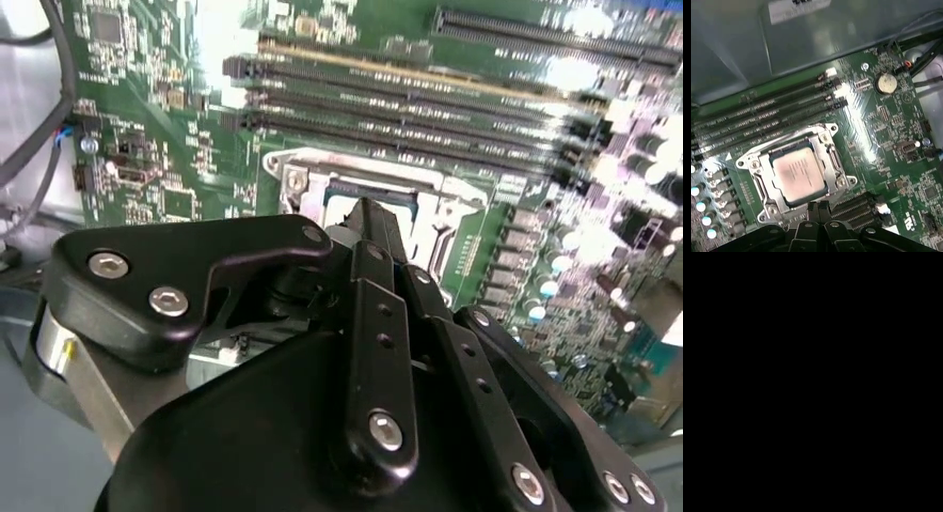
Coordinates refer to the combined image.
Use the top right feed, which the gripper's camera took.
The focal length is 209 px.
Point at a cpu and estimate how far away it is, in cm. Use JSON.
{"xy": [798, 176], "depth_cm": 19.3}
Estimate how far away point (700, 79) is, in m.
0.139
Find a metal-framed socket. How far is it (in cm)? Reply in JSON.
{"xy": [754, 181], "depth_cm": 19.2}
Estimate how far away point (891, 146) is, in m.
0.212
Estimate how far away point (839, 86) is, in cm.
19.5
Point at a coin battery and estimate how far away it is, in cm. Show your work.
Location: (885, 83)
Edges: (874, 83), (897, 83)
Apparent size = 897 - 874 = 23 px
Real size ≈ 2.3 cm
Distance = focal length * real size / apparent size = 209 * 2.3 / 23 = 20.9 cm
